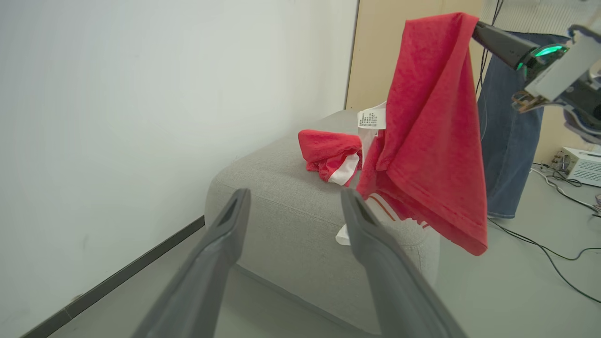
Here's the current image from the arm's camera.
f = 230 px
Question: I'd like the real length of the red fabric at column 422, row 172, please. Use cm.
Answer: Estimated 25.2 cm.

